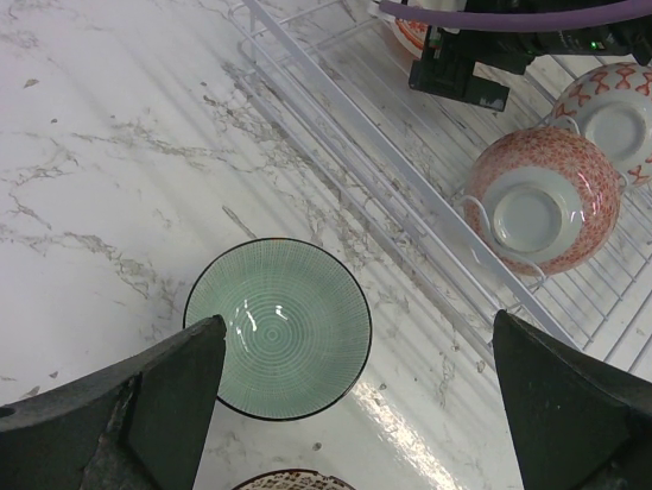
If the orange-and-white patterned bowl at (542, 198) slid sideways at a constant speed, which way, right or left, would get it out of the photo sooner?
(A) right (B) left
A
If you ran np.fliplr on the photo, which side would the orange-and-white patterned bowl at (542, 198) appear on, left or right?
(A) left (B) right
A
